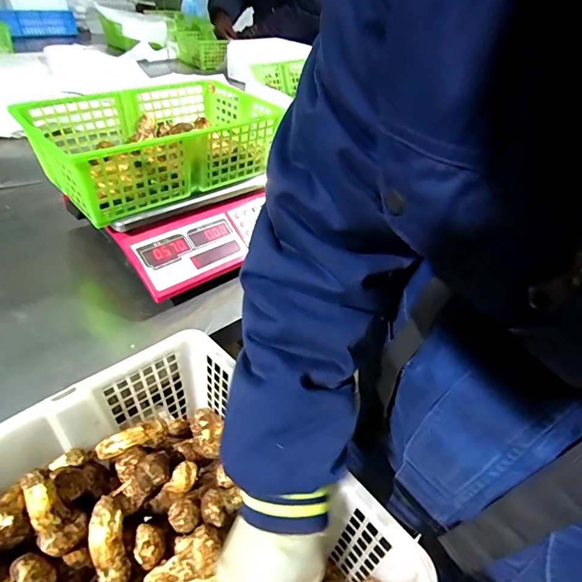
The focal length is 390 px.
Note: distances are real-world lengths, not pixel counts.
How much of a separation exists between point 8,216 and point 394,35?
734 millimetres

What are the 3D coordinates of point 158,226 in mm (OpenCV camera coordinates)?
(-190, -92, 567)

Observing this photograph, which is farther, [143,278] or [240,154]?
[240,154]

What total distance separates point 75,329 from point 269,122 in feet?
1.339

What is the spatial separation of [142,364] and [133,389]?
0.034 m

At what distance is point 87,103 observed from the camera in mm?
581

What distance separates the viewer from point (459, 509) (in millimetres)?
318

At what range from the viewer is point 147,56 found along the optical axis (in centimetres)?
149.7

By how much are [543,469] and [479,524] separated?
83 mm

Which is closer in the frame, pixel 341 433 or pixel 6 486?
pixel 341 433

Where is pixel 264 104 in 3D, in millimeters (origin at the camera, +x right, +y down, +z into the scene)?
(-43, -309, 656)

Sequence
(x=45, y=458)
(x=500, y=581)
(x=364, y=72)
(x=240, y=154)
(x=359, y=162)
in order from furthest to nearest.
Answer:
(x=240, y=154) > (x=45, y=458) > (x=500, y=581) > (x=359, y=162) > (x=364, y=72)

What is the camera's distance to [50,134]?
1.892ft

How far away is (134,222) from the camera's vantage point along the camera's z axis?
0.541 metres

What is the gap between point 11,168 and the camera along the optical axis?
83.0cm

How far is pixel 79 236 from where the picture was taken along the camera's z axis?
0.684m

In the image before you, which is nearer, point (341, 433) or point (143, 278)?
point (341, 433)

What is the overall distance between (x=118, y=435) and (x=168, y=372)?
3.42 inches

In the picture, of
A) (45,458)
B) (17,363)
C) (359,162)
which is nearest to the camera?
(359,162)

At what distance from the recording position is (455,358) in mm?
296

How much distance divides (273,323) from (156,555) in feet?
0.877

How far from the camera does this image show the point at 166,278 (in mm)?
544

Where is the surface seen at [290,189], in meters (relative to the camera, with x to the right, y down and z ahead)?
(-0.001, -0.074, 0.292)
